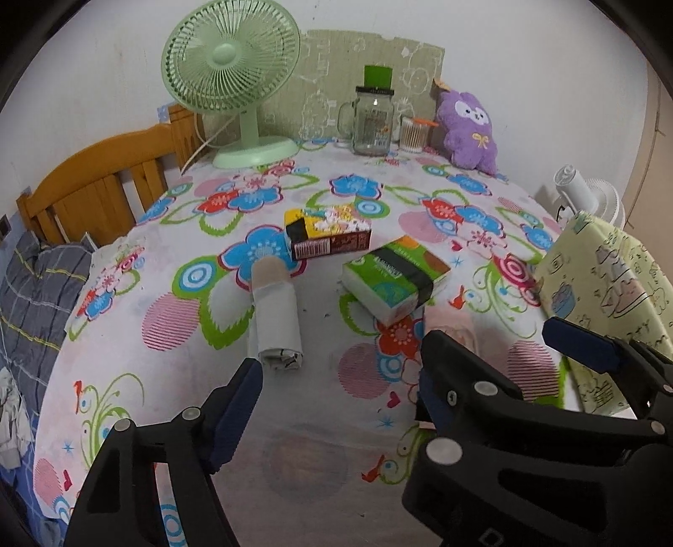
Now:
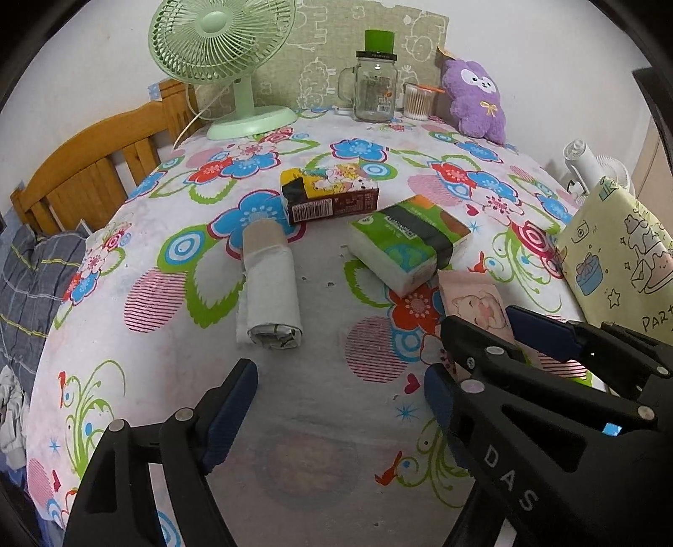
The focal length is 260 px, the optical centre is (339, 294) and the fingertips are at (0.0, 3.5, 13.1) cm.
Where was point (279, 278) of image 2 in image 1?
[283, 310]
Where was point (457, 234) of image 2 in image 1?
[438, 272]
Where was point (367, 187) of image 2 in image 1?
[361, 229]
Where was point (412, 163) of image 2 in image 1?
[403, 200]
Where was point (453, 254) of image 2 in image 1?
[434, 289]
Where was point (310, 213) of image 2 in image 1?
[310, 251]
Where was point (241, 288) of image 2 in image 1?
[250, 317]
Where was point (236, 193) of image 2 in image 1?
[243, 227]
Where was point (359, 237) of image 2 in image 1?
[351, 275]
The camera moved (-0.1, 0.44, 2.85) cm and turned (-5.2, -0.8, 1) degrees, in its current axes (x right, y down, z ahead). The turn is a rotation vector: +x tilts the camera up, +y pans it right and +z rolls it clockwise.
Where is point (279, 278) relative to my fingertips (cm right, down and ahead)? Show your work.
In image 1: (283, 310)
Lens distortion: small
With the camera's turn undone = (283, 310) rotated by (5.2, 0.8, -1) degrees = (287, 287)
Disparity in y = 287 - 278 = 9 px, too small to triangulate
Estimated depth ~ 14.1 cm
Right of the camera = (x - centre x) * depth / focal length = (279 - 339) * 14.1 / 260 = -3.3 cm
Down from the camera = (y - centre y) * depth / focal length = (278 - 294) * 14.1 / 260 = -0.9 cm
From the fingertips = (right, down, depth) - fingertips = (-3.3, -0.9, 14.1) - (0.0, 3.5, 13.1) = (-3.3, -4.4, 1.0) cm
Between the fingers? no
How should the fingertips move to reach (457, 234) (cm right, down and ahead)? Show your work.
In image 1: (438, 272)
Lens distortion: too large to triangulate
Estimated depth ~ 15.7 cm
Right of the camera ~ 7.9 cm
Down from the camera ~ -3.9 cm
From the fingertips = (right, down, depth) - fingertips = (7.9, -3.9, 15.7) - (0.0, 3.5, 13.1) = (7.9, -7.4, 2.6) cm
Between the fingers? no
